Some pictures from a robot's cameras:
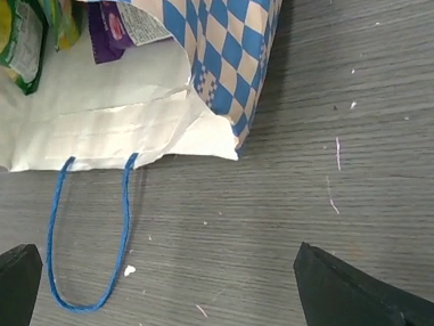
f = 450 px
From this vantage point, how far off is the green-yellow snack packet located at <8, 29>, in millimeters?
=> 362
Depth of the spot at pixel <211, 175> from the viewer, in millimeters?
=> 270
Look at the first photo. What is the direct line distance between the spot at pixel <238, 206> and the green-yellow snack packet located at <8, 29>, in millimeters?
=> 252
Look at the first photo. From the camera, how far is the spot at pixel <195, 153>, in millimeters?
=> 275
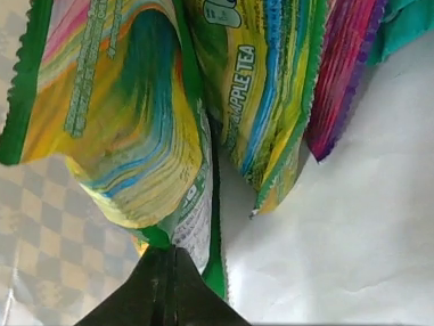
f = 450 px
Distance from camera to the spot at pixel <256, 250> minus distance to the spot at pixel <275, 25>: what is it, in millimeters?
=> 75
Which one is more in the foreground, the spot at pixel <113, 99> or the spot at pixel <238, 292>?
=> spot at pixel <113, 99>
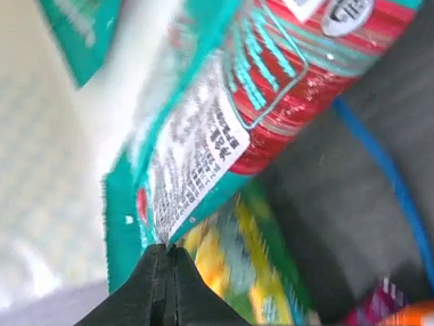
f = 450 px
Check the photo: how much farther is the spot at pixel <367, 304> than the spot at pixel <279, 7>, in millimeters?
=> 69
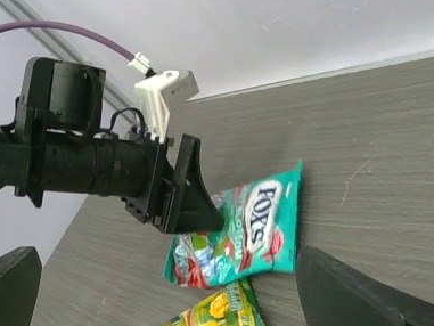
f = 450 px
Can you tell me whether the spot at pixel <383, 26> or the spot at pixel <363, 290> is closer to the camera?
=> spot at pixel <363, 290>
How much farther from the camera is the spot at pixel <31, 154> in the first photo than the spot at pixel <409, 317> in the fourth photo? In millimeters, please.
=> 300
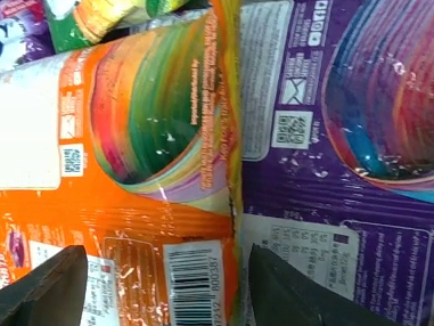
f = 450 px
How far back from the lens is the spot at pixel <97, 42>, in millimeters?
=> 186
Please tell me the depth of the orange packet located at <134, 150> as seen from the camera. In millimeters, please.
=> 149
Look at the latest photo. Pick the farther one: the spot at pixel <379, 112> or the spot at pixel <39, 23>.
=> spot at pixel <39, 23>
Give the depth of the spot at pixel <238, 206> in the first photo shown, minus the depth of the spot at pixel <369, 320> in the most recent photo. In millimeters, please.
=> 170
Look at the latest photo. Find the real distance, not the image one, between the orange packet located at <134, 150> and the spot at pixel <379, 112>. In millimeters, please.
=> 77
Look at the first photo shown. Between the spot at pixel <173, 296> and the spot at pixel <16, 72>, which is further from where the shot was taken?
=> spot at pixel <16, 72>
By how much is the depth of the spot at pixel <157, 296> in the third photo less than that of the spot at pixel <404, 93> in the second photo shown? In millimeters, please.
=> 79
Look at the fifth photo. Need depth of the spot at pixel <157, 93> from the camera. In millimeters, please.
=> 146
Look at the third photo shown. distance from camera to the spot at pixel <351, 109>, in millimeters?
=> 171
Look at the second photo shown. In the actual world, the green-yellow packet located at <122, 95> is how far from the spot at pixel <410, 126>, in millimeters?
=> 112
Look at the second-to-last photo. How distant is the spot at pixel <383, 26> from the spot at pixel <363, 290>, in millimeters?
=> 484
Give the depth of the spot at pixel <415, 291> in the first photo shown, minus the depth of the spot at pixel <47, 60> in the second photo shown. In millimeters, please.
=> 114
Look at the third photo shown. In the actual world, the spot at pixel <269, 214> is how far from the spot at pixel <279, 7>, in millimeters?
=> 109
